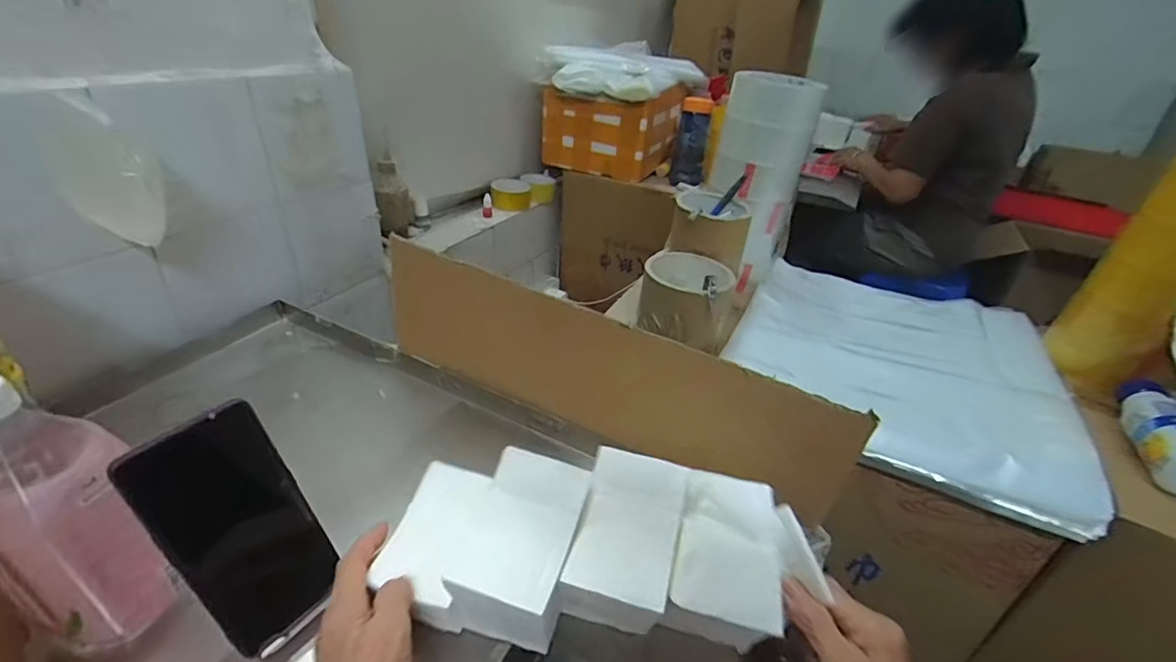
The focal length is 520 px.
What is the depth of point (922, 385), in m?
0.593
